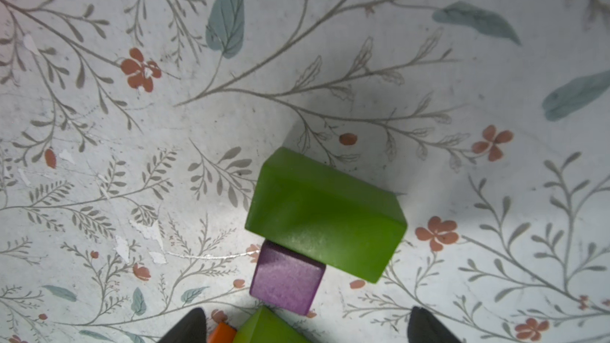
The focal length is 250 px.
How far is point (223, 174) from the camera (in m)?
0.130
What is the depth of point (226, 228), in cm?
14.1
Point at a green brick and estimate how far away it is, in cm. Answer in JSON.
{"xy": [324, 215], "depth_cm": 9.7}
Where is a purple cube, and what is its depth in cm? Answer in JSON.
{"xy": [284, 288], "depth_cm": 11.2}
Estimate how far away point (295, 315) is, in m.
0.155
